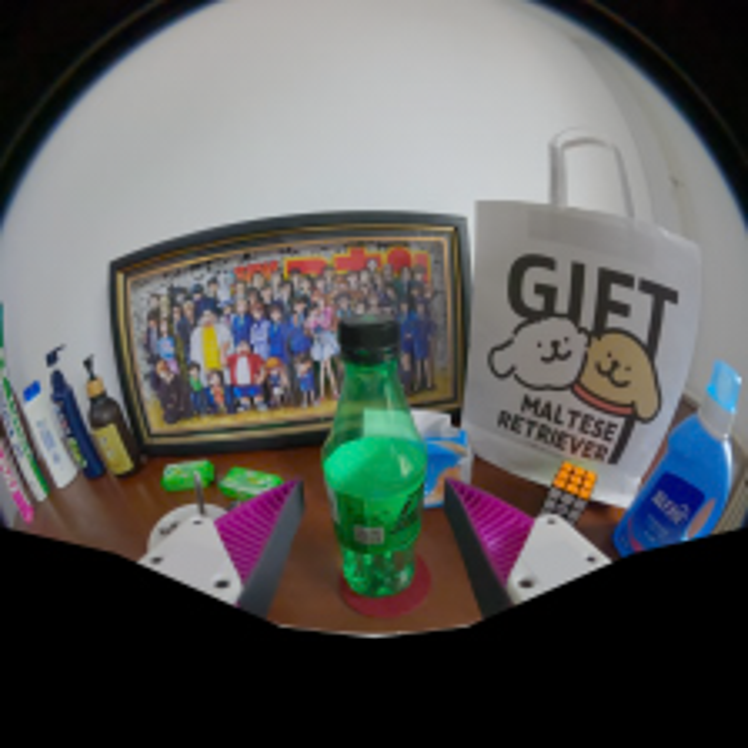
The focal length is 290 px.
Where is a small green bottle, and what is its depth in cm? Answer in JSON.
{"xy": [375, 452], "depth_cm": 14.5}
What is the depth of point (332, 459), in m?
0.155
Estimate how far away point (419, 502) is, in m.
0.166
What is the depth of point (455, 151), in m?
0.428
